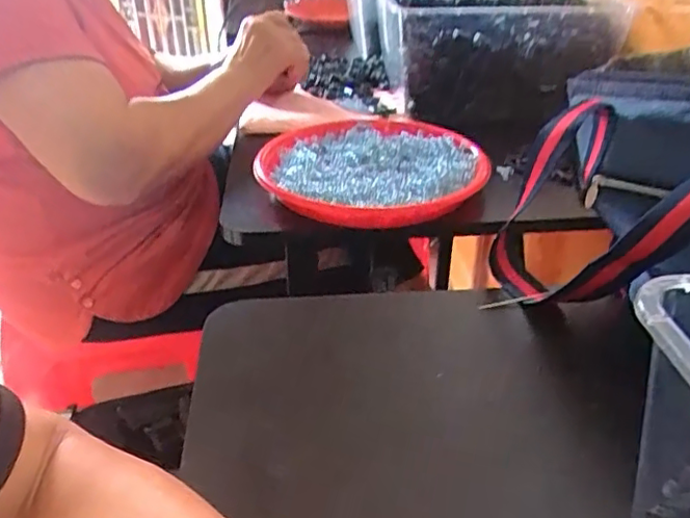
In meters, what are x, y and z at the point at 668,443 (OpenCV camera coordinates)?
(0.151, 0.086, 0.298)

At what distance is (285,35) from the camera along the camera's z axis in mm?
860

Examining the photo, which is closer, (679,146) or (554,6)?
(679,146)

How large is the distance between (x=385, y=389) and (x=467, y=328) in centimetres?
8.0

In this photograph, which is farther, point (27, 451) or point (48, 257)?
point (48, 257)

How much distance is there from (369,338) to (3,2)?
22.22 inches

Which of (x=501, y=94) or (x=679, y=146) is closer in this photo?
(x=679, y=146)

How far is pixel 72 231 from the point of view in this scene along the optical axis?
2.553 feet

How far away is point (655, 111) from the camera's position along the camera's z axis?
456 millimetres

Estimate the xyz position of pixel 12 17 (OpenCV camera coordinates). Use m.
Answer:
(-0.363, -0.264, 0.699)

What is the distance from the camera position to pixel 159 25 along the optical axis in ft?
8.048

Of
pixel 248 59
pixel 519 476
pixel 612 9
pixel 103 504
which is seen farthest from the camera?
pixel 248 59

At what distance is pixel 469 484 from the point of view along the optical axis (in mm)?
390

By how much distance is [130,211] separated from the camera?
0.783 metres

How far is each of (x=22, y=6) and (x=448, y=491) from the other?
667 millimetres

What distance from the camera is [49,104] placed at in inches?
27.20

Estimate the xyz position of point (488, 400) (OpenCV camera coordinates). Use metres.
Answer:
(0.095, 0.094, 0.423)

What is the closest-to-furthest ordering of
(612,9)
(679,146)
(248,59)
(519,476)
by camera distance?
1. (519,476)
2. (679,146)
3. (612,9)
4. (248,59)

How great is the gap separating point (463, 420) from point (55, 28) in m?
0.604

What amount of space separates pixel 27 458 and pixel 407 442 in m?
0.220

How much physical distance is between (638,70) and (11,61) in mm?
623

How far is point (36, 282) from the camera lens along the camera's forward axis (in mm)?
827

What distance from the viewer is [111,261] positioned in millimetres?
828
